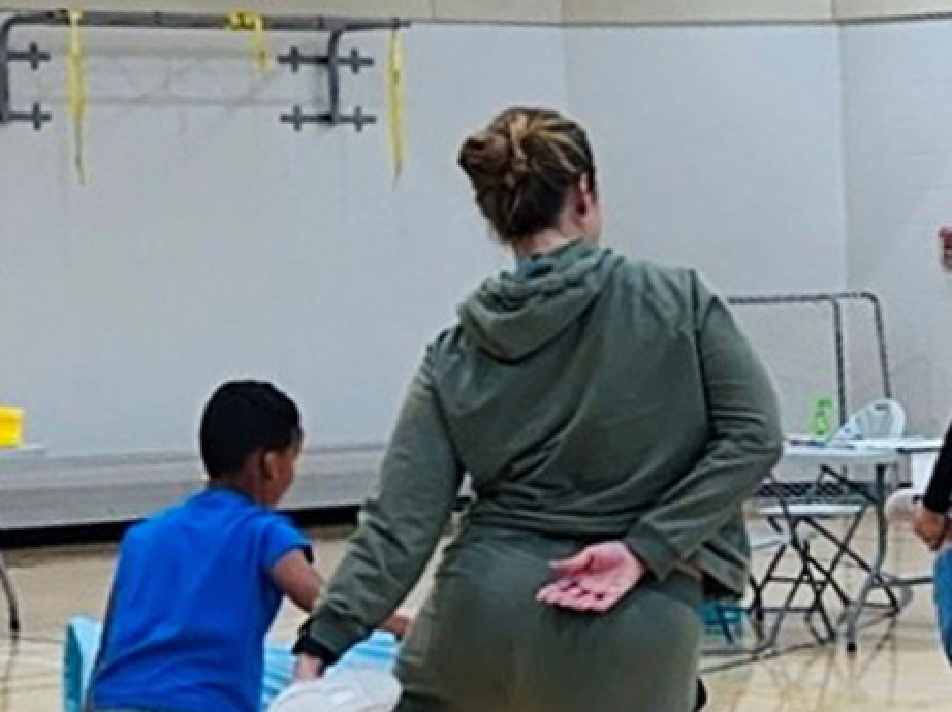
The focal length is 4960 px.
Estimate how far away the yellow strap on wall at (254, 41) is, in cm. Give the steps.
Opposite edges: (244, 11), (257, 72)
Real size ≈ 35.0 cm
Apparent size = √((257 - 244)² + (72 - 11)²) = 62 px
Depth = focal length × real size / apparent size = 4960 × 35.0 / 62 = 2800.0 cm
